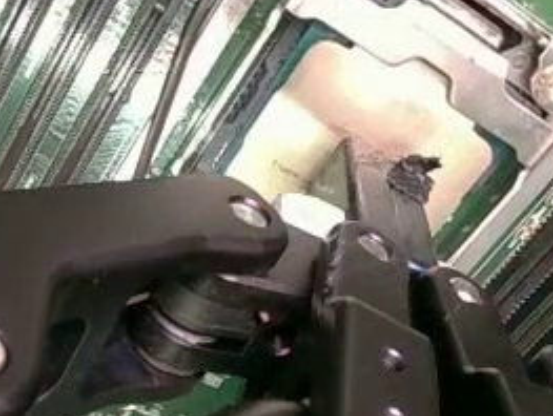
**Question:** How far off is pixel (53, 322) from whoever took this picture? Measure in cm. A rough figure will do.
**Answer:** 9 centimeters

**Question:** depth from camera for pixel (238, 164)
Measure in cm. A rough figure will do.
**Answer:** 16 centimeters

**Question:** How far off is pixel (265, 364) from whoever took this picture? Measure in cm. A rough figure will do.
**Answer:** 11 centimeters

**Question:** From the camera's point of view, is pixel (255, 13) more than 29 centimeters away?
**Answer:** no

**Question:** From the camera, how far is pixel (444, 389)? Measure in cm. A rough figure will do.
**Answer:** 11 centimeters

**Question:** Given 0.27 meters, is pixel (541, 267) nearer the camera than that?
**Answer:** yes

